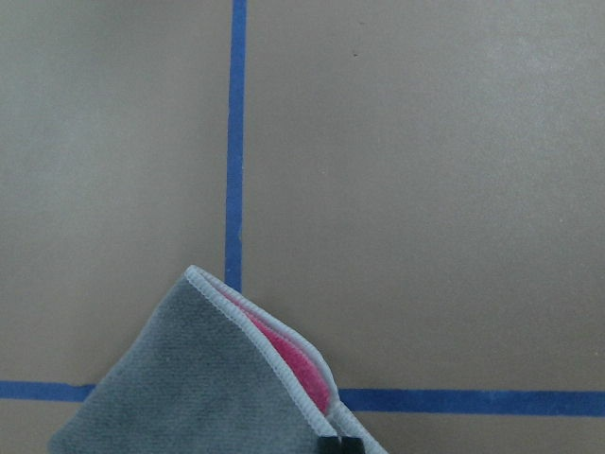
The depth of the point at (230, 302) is 21.7 cm.
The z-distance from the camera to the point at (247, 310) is 22.2 cm.
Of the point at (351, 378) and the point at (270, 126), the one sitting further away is the point at (270, 126).
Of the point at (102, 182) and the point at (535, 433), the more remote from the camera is the point at (102, 182).
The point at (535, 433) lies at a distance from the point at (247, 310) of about 14.0 cm.
